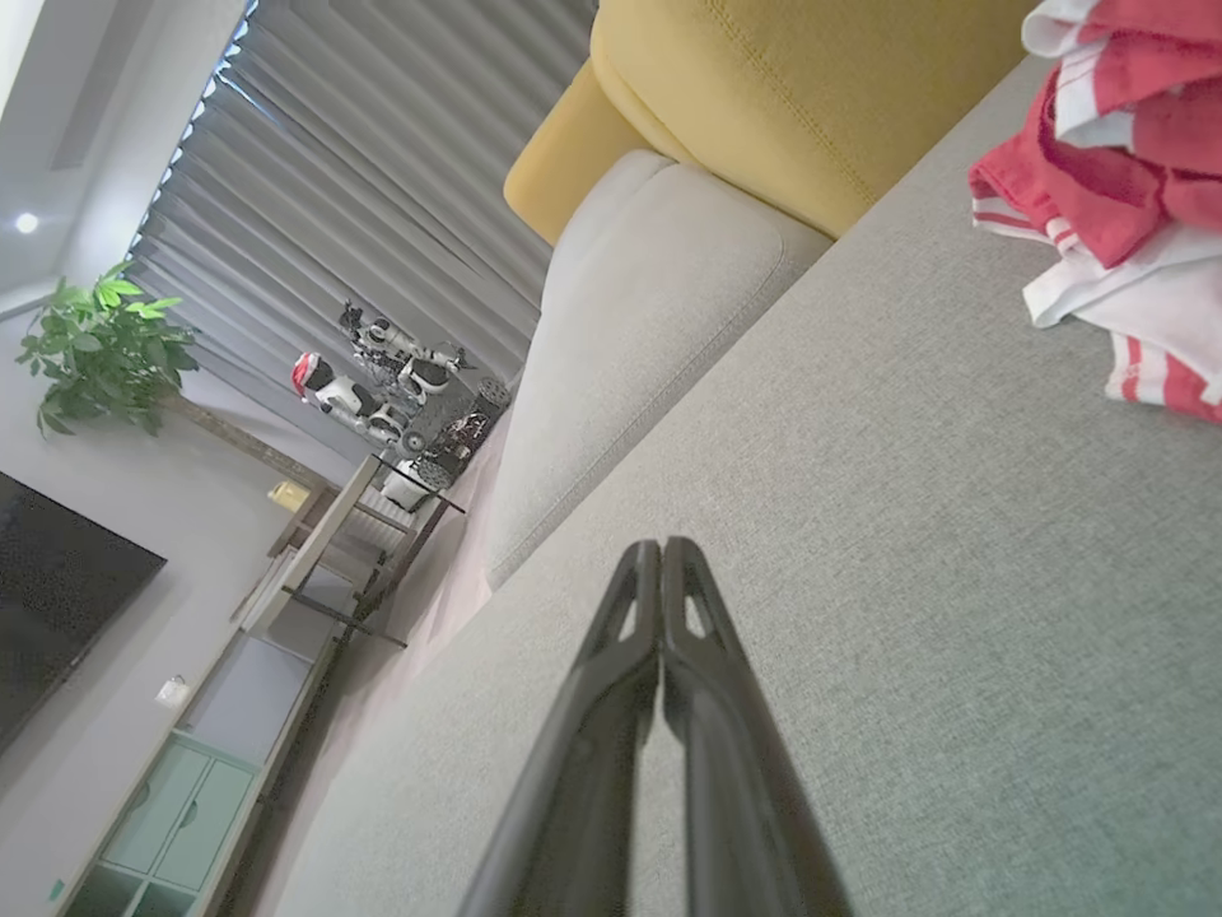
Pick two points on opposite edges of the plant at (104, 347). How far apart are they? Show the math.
Actual span ≈ 66.4 cm
Opposite edges: (86, 287), (128, 423)
Span in the image = √((128 - 86)² + (423 - 287)²) = 142 px
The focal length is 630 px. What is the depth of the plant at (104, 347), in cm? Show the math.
Distance = focal length · actual span / span in the image = 630 · 66.4 / 142 = 294.6 cm
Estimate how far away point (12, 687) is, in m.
2.001
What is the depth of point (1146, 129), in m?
0.154
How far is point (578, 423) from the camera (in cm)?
71.9
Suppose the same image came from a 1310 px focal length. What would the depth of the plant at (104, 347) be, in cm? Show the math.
Distance = focal length · actual span / span in the image = 1310 · 66.4 / 142 = 612.6 cm
